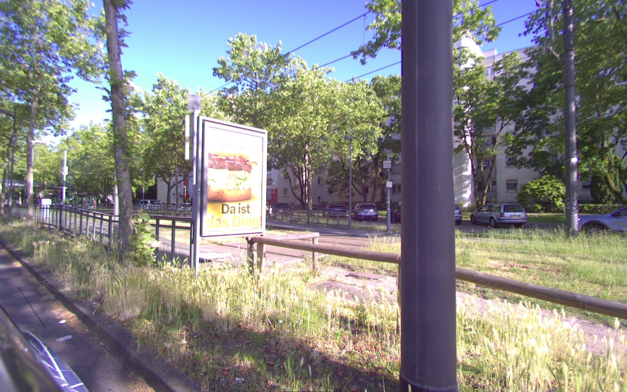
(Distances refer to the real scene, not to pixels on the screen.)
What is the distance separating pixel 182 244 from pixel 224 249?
1.89 meters

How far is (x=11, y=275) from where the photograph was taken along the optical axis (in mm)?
6639

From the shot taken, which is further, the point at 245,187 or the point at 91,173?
the point at 91,173

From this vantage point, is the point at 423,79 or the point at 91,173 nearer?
the point at 423,79

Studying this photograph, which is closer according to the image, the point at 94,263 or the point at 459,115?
the point at 459,115

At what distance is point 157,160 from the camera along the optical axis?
36442 millimetres

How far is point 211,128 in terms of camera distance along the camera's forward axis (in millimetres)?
5466

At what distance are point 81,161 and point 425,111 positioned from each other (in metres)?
56.7

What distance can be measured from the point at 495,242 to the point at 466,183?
29.8m

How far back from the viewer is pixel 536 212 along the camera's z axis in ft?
106

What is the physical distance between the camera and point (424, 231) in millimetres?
14279

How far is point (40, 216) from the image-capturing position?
15375 millimetres

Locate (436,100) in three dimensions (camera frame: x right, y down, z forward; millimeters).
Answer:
(744, -534, 1898)

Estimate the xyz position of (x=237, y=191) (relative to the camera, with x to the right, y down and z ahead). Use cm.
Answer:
(-127, -6, 580)

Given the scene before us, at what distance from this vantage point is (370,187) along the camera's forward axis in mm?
43771

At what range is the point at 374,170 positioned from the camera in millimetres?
42850

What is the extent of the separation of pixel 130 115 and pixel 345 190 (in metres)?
41.0

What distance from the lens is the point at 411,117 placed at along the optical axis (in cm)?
202

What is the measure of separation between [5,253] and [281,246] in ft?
26.1

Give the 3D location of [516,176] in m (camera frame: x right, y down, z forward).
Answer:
(23.95, -2.04, 37.56)

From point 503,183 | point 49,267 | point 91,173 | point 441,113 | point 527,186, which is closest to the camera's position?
point 441,113

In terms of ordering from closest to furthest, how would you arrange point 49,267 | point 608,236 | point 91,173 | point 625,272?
point 625,272, point 49,267, point 608,236, point 91,173

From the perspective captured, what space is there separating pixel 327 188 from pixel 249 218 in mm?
47450
